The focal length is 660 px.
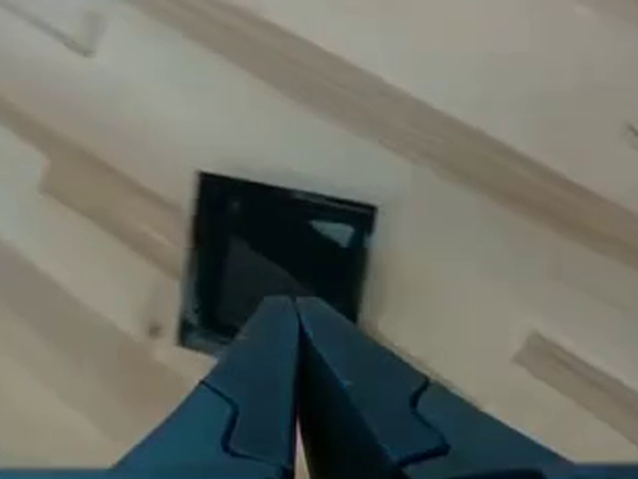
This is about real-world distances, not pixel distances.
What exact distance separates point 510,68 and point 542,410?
102mm

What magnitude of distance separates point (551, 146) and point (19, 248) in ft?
0.68

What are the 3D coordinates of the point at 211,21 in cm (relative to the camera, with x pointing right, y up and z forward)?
(-3.8, 7.7, 22.9)

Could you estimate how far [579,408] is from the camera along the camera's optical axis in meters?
0.21

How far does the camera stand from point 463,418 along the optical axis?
70 millimetres

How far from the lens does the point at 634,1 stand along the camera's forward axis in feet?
0.62

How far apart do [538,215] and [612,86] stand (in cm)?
4.1

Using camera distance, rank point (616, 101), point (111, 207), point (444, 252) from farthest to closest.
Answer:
point (111, 207), point (444, 252), point (616, 101)

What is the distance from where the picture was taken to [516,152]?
0.20m

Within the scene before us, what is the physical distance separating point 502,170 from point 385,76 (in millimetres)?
46

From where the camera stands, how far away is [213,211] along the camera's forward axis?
234 millimetres

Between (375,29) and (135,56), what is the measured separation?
0.09m

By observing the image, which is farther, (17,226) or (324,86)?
(17,226)

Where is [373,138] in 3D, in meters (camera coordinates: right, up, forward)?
(0.017, 0.033, 0.216)

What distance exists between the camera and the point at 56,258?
0.865ft

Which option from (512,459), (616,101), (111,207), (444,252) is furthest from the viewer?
(111,207)

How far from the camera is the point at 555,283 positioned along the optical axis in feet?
0.67

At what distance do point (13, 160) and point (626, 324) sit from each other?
0.23m

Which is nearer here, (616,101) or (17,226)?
(616,101)

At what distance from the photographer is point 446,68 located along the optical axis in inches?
8.12

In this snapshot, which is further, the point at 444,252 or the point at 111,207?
the point at 111,207

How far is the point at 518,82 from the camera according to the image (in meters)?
0.20

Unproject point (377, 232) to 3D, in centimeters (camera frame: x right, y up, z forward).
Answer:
(1.8, 0.3, 21.9)
